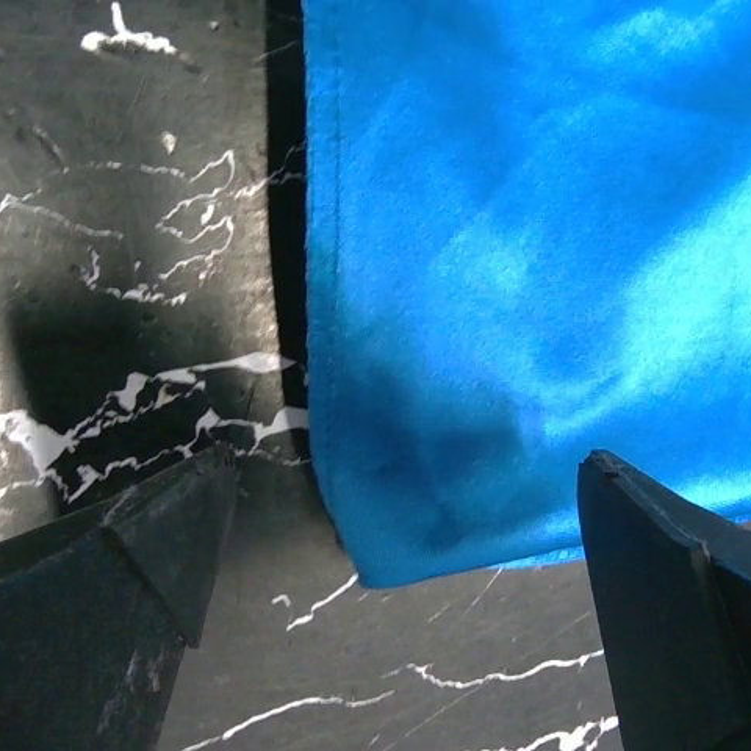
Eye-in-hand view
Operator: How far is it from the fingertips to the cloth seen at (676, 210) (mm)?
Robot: 99
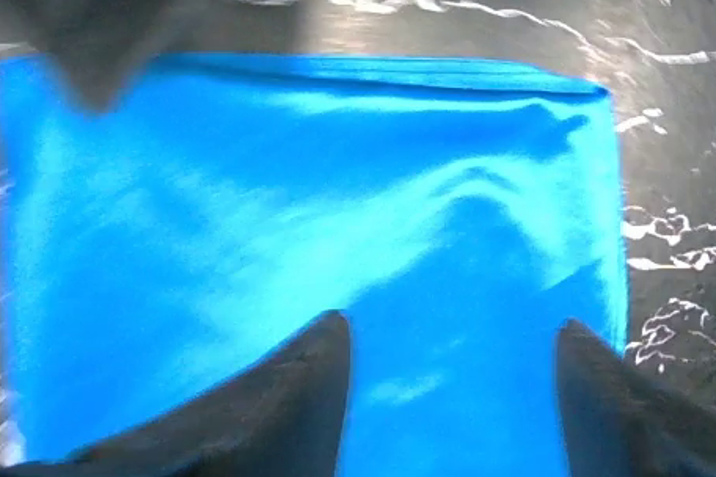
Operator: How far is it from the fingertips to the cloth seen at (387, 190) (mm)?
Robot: 148
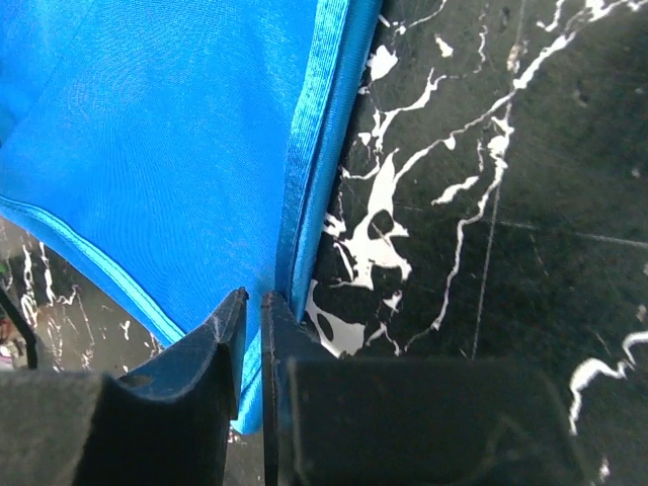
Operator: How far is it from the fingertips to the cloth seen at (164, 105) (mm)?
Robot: 77
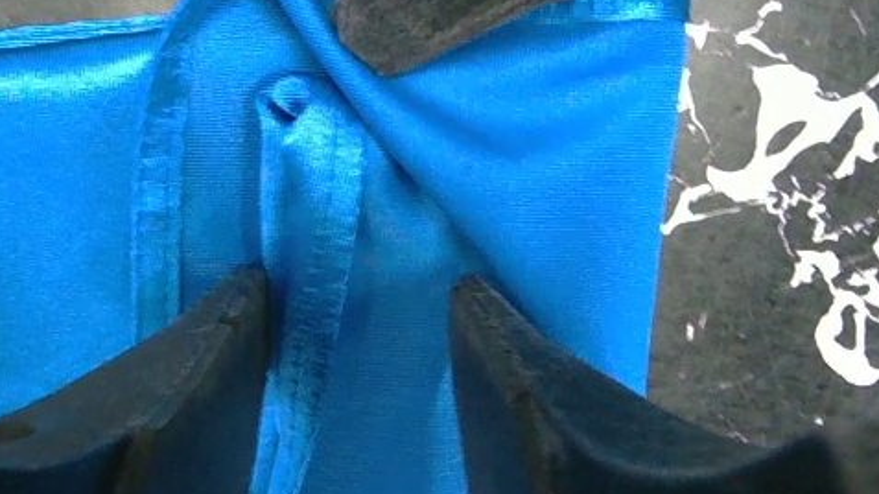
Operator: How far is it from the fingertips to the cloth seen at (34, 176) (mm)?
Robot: 60
